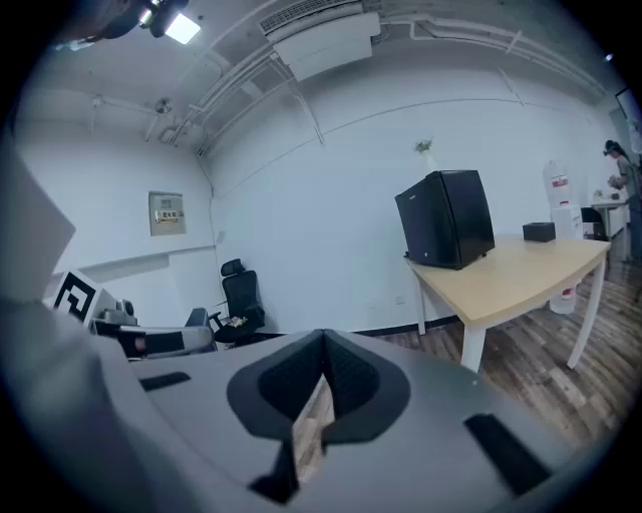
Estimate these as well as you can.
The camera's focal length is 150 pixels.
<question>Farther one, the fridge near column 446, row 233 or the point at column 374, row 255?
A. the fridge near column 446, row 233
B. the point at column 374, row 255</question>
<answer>B</answer>
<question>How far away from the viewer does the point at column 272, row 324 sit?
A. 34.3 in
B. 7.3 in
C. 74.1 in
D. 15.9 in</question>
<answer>C</answer>
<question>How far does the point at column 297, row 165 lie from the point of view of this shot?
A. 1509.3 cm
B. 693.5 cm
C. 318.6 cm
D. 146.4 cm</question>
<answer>D</answer>
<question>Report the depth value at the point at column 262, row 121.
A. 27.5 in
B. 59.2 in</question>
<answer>B</answer>
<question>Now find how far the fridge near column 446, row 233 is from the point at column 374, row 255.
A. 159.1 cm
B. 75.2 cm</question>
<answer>B</answer>
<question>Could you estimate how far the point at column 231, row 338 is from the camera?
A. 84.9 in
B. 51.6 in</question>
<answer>B</answer>
